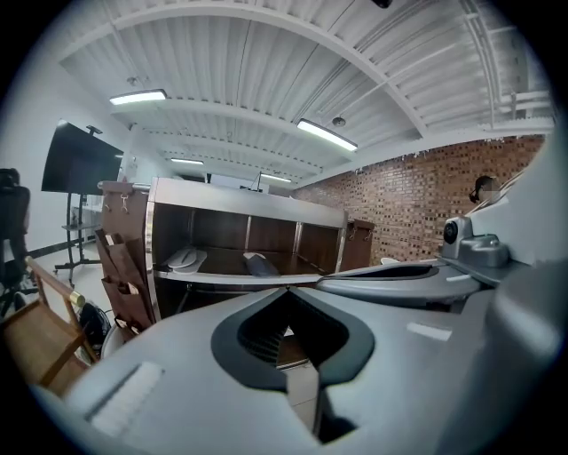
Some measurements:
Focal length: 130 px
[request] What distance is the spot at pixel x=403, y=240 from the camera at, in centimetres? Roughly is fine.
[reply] Roughly 174 cm from the viewpoint.
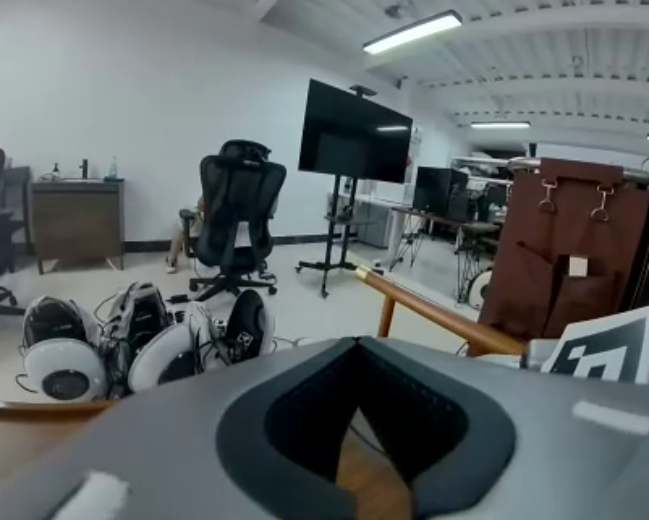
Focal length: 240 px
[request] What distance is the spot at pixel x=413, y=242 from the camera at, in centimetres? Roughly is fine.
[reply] Roughly 371 cm from the viewpoint.
